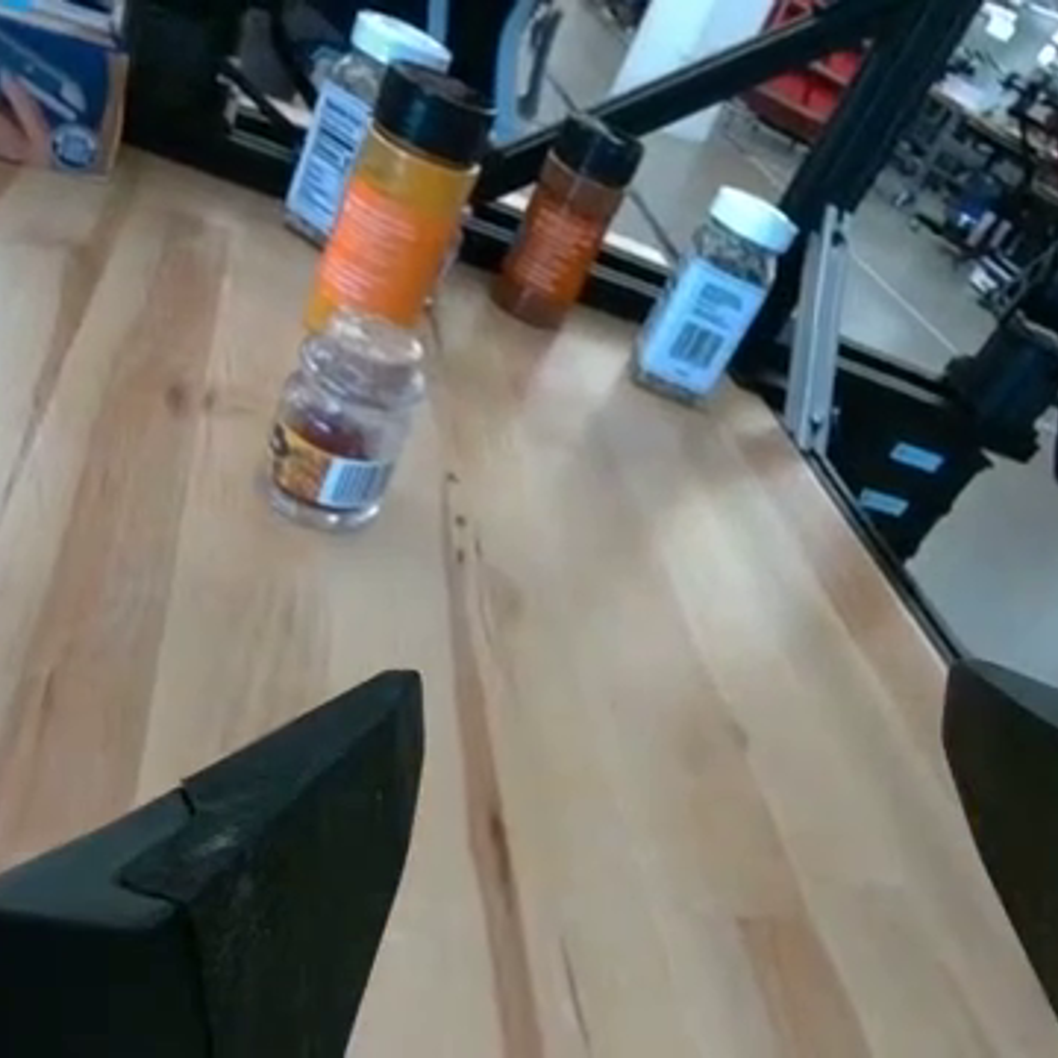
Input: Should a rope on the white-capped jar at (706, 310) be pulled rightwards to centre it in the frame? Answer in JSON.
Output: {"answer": "no"}
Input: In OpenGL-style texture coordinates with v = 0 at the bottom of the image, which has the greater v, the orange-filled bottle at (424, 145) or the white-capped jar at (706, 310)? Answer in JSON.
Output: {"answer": "the orange-filled bottle"}
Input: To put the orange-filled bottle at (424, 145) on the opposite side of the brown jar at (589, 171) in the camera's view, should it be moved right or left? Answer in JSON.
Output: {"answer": "right"}
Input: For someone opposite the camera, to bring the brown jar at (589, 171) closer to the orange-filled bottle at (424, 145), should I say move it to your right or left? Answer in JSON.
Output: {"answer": "right"}
